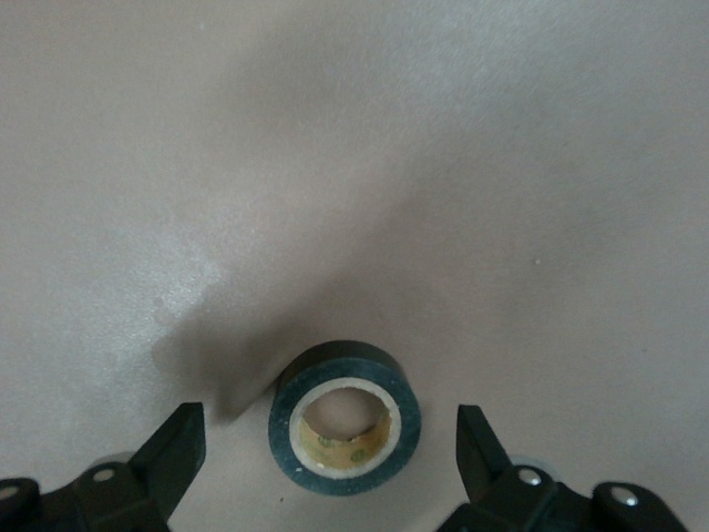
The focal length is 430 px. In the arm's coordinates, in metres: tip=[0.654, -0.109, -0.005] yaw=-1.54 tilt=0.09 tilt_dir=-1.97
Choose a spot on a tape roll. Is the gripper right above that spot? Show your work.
Tape roll: at (345, 418)
Where the gripper would land: (331, 433)
Offset right in the picture ≈ 0.005 m
Offset up in the picture ≈ 0.006 m
Picture right, in the arm's axes = (cos(yaw), sin(yaw)) = (cos(-1.54), sin(-1.54)) = (0.031, -1.000)
Picture up, in the arm's axes = (-sin(yaw), cos(yaw)) = (1.000, 0.031)
Move = offset right × picture right + offset up × picture up = 0.005 × (0.031, -1.000) + 0.006 × (1.000, 0.031) = (0.006, -0.005) m
Goal = tip + move = (0.654, -0.109) + (0.006, -0.005) = (0.660, -0.114) m
Distance to move = √(0.006² + (-0.005)²) = 0.008 m
Lined up (within 0.02 m)? 0.008 < 0.02, so yes
